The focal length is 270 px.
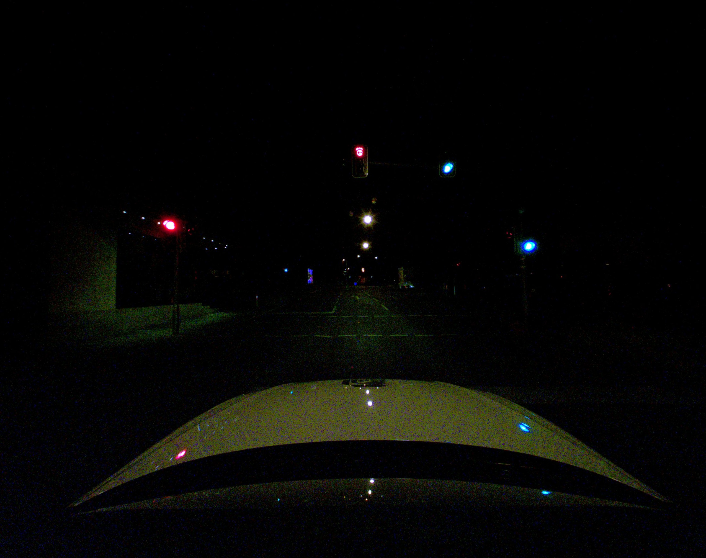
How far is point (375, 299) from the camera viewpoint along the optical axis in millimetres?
20188

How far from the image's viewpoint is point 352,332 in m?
7.76

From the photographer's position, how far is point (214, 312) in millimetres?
12136

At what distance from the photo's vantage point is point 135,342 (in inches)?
262

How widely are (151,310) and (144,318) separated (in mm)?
325

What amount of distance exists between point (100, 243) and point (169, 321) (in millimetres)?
3322

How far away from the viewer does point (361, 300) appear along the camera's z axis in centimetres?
1944

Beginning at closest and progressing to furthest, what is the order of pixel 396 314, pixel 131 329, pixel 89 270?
pixel 89 270, pixel 131 329, pixel 396 314

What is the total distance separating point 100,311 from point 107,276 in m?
0.92

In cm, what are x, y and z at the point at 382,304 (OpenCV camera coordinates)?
(185, 155, 1630)

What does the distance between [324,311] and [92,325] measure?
8250 millimetres

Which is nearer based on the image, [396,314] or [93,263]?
[93,263]

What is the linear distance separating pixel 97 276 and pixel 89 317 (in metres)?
1.01

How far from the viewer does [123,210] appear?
6.63m

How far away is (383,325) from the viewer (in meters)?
8.92

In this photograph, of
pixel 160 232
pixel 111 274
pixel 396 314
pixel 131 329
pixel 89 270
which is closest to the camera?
pixel 89 270

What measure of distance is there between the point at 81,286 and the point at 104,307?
2.58 ft

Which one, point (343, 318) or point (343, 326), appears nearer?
point (343, 326)

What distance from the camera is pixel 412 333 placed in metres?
7.56

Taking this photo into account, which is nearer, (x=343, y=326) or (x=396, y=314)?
(x=343, y=326)

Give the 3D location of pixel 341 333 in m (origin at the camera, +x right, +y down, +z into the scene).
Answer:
(-0.32, 1.54, 7.73)

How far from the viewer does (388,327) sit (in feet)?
28.6

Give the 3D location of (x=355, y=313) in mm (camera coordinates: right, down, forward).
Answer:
(134, 1541, 12098)
